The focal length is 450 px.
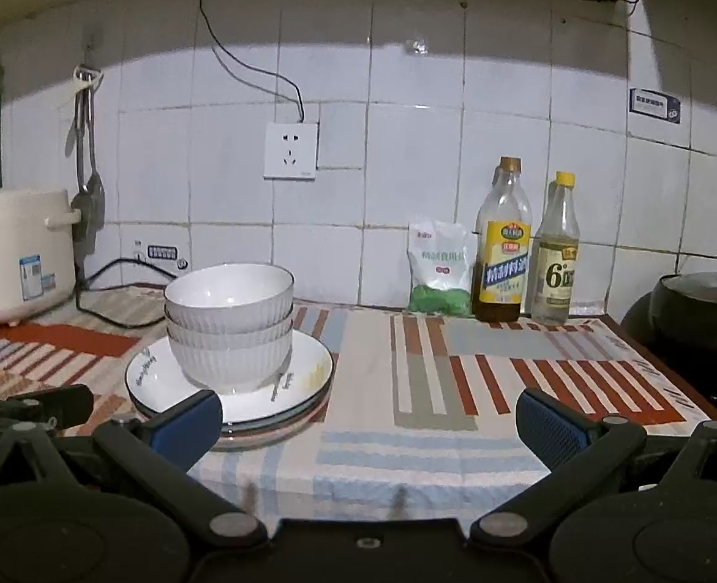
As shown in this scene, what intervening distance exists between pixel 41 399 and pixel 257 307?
8.66 inches

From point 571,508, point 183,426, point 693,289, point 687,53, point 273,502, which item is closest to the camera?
point 571,508

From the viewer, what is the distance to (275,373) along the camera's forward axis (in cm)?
45.5

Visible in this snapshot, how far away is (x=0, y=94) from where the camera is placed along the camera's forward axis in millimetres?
688

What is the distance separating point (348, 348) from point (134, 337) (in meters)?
0.304

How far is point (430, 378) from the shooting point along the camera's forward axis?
0.520 meters

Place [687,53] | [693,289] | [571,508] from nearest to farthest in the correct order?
[571,508], [693,289], [687,53]

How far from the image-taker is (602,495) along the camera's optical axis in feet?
0.218

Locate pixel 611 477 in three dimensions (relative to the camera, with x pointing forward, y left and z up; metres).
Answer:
(0.068, -0.046, -0.034)

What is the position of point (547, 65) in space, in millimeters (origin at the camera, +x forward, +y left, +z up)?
(650, -314, 379)

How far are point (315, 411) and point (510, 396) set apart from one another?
8.65 inches

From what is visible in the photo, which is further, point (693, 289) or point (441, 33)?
point (441, 33)

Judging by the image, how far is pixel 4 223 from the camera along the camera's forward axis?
525 millimetres

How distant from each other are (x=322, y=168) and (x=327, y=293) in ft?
0.695

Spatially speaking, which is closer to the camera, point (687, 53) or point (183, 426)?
point (183, 426)

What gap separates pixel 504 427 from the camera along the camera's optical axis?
0.413 metres

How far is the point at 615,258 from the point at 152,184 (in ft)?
2.779

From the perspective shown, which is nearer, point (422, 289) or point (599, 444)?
point (599, 444)

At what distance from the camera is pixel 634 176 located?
689 mm

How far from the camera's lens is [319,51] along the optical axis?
669 millimetres

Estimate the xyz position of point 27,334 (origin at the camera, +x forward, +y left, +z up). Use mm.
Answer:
(557, 502, -66)

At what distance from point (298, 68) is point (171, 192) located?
308mm

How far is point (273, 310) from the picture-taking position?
37.7cm
